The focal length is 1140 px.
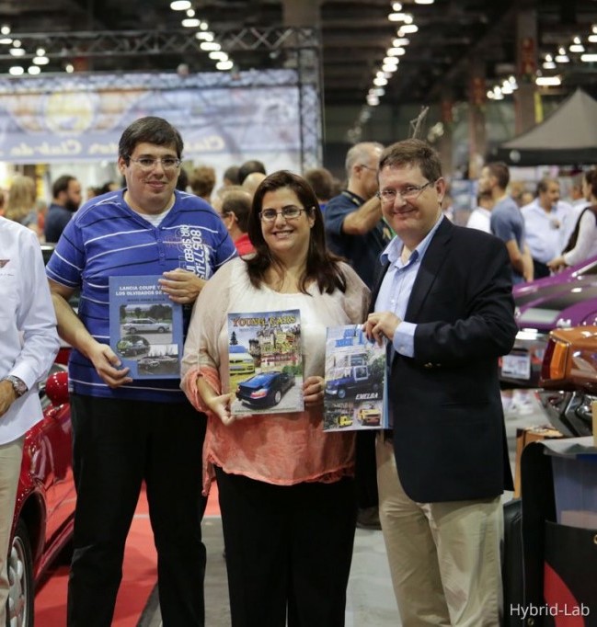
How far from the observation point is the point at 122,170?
12.6 feet

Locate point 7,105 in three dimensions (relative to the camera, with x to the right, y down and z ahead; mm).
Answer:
(-3597, -2578, 14117)

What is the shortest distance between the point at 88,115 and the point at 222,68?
1804cm

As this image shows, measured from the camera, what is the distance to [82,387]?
386 cm

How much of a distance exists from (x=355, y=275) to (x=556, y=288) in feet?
14.4

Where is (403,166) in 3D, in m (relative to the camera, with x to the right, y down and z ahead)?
(0.30, -0.42, 3.25)

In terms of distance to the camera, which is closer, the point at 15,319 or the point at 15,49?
the point at 15,319

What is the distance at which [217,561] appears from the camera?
5.73m

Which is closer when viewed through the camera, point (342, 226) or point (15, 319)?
point (15, 319)

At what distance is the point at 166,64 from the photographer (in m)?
36.5

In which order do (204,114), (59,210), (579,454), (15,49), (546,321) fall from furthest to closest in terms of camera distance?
(15,49) → (204,114) → (59,210) → (546,321) → (579,454)

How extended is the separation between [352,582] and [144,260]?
7.54 feet

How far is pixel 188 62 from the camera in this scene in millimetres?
35594

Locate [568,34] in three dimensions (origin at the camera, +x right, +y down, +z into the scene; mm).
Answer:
(7294, -7530, 30766)

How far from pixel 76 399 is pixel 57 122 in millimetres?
10789

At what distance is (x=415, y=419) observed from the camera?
323 cm

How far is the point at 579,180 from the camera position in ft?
55.2

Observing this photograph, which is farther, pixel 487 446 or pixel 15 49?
pixel 15 49

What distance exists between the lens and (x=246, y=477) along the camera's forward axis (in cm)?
345

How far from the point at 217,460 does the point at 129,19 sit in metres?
27.2

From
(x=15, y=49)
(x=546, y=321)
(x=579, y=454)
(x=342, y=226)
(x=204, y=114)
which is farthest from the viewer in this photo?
(x=15, y=49)

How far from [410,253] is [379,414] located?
49cm

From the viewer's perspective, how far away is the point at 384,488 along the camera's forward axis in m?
3.43
